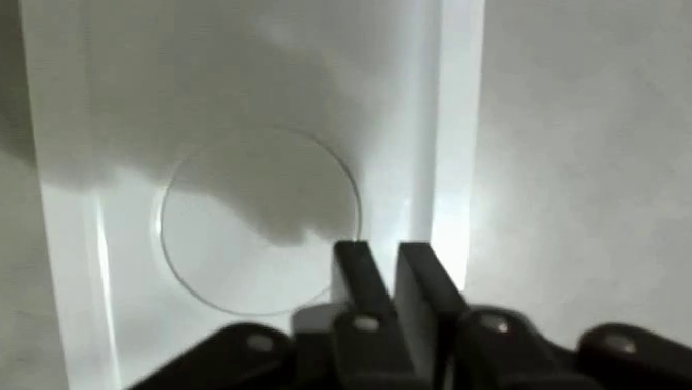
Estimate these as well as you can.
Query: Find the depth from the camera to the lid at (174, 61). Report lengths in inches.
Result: 6.8 inches
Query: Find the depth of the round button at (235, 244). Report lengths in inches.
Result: 7.4 inches
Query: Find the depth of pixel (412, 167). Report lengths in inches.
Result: 7.5 inches
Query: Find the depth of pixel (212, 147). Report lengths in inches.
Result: 7.1 inches
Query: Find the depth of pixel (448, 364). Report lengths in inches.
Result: 5.5 inches
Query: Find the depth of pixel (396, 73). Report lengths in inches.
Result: 7.2 inches
